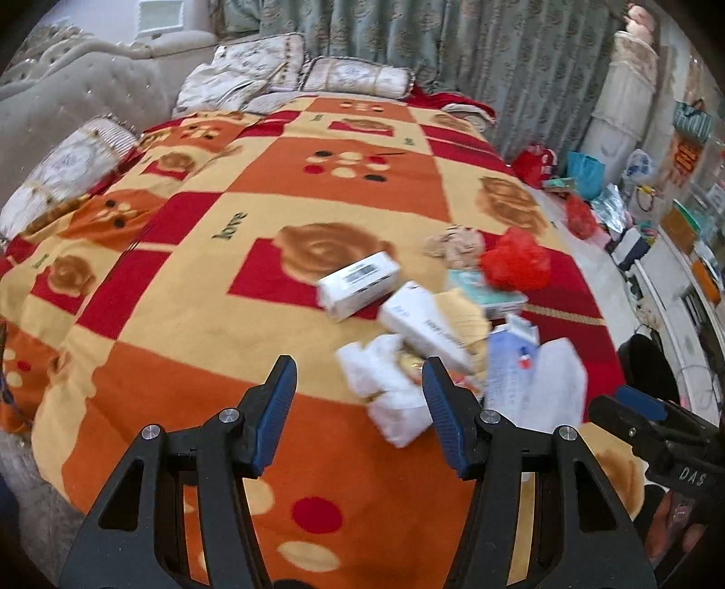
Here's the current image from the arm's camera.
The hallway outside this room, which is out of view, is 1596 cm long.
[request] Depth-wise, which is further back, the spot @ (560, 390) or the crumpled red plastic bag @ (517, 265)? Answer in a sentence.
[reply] The crumpled red plastic bag is deeper.
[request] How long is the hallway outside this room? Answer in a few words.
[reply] 1596 cm long
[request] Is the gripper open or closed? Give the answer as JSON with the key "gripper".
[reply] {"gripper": "open"}
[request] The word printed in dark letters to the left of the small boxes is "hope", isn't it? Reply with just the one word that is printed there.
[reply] Love
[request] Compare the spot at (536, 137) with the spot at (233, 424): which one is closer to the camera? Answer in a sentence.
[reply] Pretty sure it's the spot at (233, 424).
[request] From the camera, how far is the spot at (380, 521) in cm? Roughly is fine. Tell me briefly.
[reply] About 14 cm.
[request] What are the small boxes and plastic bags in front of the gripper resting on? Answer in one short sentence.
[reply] They are resting on a bed with a colourful patterned cover.
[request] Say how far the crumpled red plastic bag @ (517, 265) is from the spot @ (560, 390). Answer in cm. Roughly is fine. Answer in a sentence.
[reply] That's roughly 10 cm.
